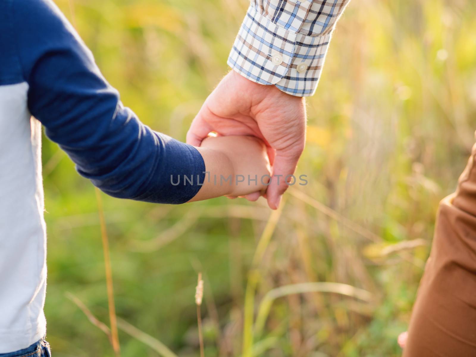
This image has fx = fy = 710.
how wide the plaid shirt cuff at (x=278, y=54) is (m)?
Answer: 0.100 meters, roughly.
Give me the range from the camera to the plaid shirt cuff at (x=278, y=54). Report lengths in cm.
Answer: It's about 77.9 centimeters away.
